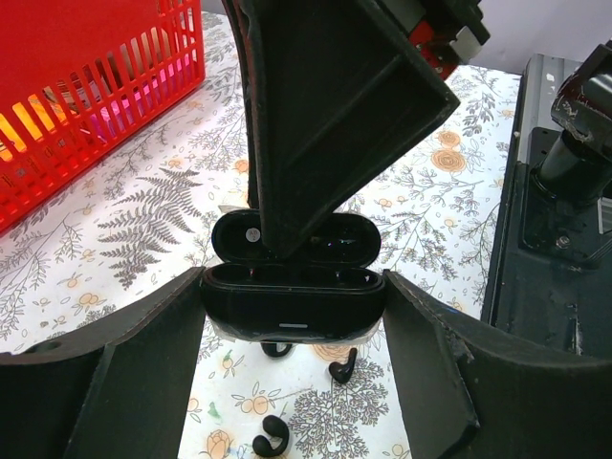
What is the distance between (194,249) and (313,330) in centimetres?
25.9

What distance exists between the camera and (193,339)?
5.13 inches

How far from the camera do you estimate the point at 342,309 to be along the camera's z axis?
0.417 feet

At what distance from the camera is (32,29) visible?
30.8 cm

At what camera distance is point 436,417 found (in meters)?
0.09

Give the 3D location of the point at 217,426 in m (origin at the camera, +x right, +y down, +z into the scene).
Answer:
(-0.059, 0.140, 0.270)

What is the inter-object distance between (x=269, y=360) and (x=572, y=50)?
627mm

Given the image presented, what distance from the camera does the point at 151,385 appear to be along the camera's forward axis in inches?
3.67

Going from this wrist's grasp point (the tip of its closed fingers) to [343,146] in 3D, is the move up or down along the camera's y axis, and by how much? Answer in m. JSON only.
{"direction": "up", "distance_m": 0.046}

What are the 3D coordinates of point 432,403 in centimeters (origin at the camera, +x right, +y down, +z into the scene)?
(3.4, 4.3, 9.4)

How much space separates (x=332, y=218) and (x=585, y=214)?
1.209 ft

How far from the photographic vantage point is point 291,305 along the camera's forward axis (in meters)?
0.13

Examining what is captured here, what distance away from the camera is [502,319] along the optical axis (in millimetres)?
319

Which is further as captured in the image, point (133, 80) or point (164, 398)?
point (133, 80)

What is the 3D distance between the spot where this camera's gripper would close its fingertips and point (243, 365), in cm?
17.6

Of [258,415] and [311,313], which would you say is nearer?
[311,313]

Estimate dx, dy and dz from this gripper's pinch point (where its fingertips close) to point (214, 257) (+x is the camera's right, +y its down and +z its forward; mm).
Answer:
(-79, 6, 211)

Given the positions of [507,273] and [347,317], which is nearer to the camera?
[347,317]

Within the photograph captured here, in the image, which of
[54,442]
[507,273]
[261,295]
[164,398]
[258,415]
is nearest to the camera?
[54,442]

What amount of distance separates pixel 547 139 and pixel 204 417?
1.577 feet

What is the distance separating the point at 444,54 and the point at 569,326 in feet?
1.00

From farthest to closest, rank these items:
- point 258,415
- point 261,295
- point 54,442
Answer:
1. point 258,415
2. point 261,295
3. point 54,442

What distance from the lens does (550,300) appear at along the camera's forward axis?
1.080ft

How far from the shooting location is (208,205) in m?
0.40

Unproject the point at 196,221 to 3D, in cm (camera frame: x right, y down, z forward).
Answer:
(-10.5, -1.2, 38.7)

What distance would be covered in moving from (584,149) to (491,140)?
125 millimetres

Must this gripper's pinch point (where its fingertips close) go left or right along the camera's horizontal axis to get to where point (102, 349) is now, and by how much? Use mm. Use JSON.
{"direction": "left", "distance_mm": 36}
